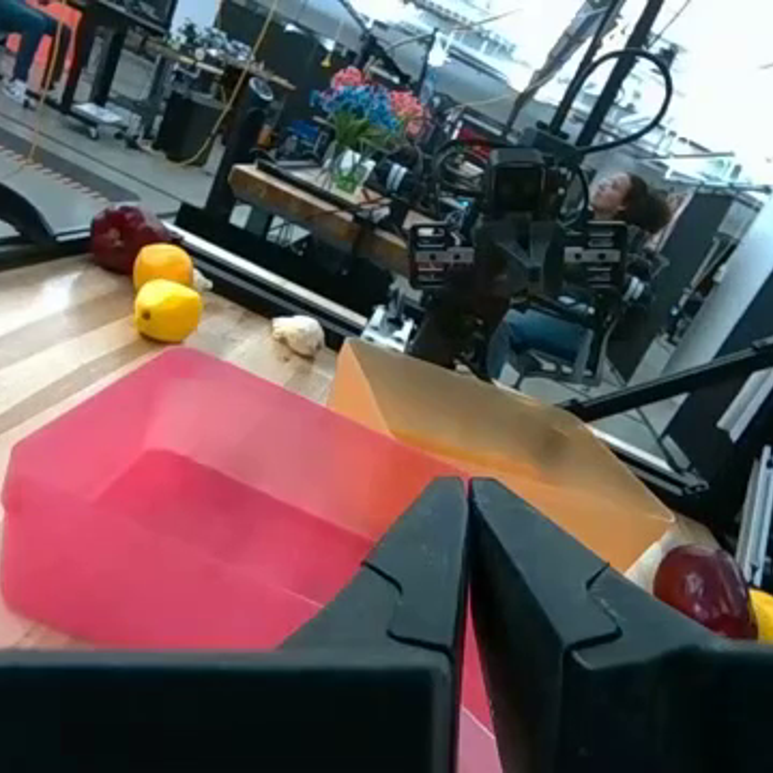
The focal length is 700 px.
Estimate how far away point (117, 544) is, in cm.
26.6
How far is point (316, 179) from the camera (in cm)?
206.6
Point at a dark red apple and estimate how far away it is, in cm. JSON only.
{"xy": [696, 582], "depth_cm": 49.9}
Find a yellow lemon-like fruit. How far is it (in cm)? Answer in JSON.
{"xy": [168, 301], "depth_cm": 57.2}
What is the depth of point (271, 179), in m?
1.80
